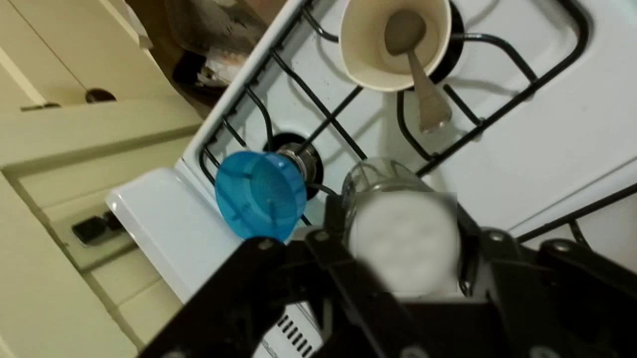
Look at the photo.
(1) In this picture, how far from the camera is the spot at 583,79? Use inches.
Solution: 12.5in
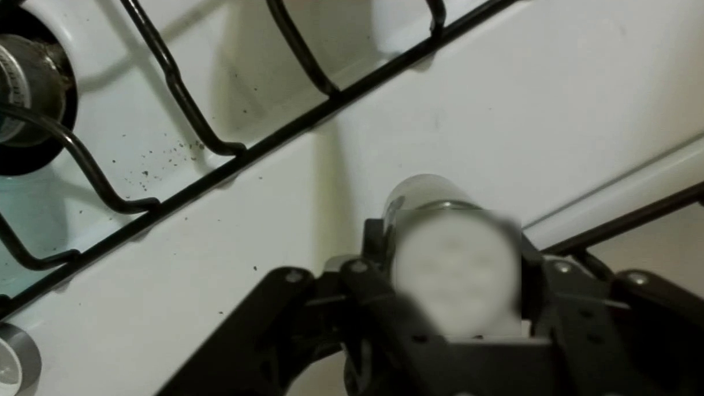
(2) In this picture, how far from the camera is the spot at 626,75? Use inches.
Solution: 7.6in
